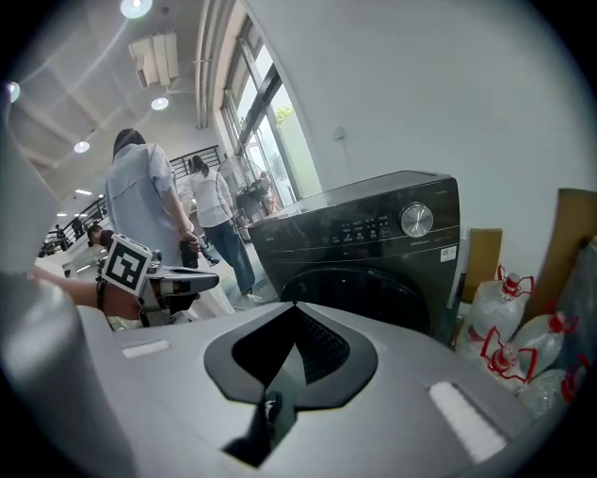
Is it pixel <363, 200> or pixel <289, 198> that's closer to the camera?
Closer: pixel <363, 200>

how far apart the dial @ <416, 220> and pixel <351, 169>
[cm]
Just about 95.1 cm.

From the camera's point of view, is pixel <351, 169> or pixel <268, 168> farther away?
Pixel <268, 168> lies farther out.

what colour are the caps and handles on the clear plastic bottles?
they're red.

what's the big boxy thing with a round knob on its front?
a washing machine

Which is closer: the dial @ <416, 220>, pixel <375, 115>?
The dial @ <416, 220> sits closer.

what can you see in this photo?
a front-loading appliance, plastic bottles, cardboard, people, windows, ceiling lights, a black and white square marker

